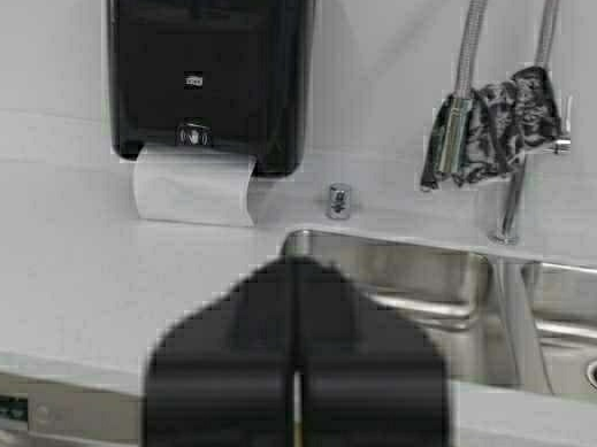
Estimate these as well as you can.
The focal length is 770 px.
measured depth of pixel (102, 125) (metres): 1.39
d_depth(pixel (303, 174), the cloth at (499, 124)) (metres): 0.23
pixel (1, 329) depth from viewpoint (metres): 0.94
